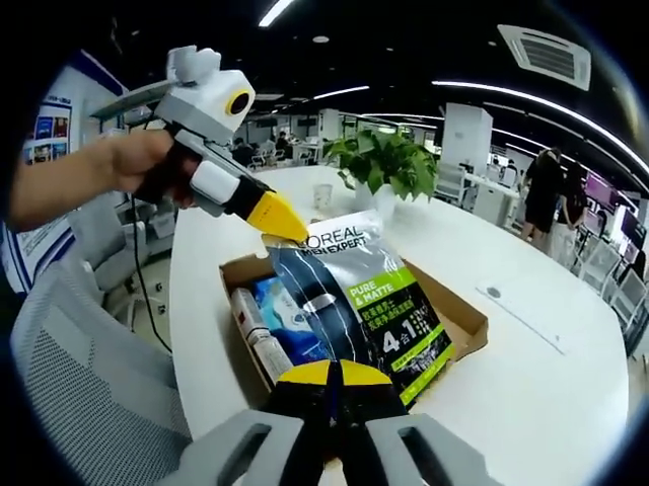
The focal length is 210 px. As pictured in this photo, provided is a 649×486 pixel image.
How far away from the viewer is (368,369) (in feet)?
0.305

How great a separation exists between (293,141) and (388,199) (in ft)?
19.475

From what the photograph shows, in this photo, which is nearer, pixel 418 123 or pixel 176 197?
pixel 176 197

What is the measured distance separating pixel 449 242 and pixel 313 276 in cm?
58.3

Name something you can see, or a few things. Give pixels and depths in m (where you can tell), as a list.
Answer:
- open shoe box (456, 326): 0.301 m
- potted plant (383, 162): 0.559 m
- white table (527, 385)
- soft pouch (360, 304): 0.150 m

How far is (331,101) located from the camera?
17.179 ft

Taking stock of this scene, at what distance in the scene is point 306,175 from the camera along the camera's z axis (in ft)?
4.350

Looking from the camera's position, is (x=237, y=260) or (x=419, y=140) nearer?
(x=237, y=260)

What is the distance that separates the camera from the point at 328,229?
172 millimetres

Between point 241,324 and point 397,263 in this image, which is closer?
point 397,263

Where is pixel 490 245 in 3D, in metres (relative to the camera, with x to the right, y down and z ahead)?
(0.552, -0.052, 0.608)

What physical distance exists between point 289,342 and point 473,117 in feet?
18.988

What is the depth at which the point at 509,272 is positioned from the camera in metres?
0.466

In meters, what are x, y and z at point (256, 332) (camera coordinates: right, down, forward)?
(-0.100, 0.094, 0.253)

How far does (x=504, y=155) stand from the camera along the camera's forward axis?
4.151 metres

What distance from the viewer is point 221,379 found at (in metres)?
0.224

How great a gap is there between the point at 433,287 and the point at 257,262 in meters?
0.300

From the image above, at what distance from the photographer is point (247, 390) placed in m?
0.218
